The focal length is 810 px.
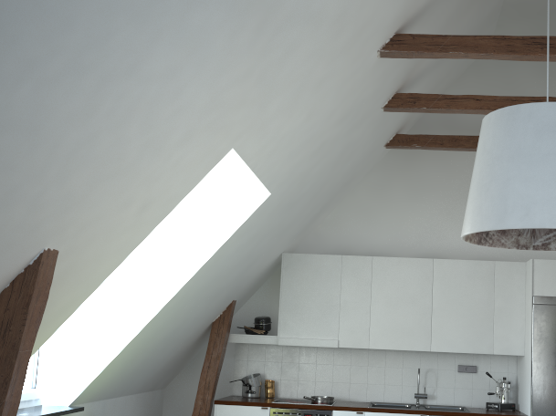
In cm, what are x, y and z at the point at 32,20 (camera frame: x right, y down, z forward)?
(-74, -57, 253)

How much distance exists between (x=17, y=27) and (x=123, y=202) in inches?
65.2

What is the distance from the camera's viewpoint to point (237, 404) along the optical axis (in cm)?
761

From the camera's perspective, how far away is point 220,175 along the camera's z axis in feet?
18.2

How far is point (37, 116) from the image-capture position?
9.65 ft

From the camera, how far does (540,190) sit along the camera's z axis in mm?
2965

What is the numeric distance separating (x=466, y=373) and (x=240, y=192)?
11.2 feet

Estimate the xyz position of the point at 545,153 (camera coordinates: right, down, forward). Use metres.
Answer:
(1.01, -0.21, 3.00)

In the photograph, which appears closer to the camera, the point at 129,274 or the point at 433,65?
the point at 129,274

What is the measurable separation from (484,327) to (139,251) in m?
3.46

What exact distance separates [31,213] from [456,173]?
5.78m

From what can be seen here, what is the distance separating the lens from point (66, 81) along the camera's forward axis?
2.91m

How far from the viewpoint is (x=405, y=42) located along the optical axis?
5516 mm

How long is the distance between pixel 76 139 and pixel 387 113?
171 inches

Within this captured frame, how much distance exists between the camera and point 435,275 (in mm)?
7813

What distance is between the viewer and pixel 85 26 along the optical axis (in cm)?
276

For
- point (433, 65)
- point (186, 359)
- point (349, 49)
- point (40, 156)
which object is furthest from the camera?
point (186, 359)

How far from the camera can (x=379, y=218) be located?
8.46m

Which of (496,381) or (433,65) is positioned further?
(496,381)

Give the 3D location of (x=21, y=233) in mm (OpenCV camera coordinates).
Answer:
(-1066, 106, 3493)

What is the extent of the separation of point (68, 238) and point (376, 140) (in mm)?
4286

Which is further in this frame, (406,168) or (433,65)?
(406,168)

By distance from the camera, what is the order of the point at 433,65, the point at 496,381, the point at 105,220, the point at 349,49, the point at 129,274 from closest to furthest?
the point at 105,220 → the point at 349,49 → the point at 129,274 → the point at 433,65 → the point at 496,381
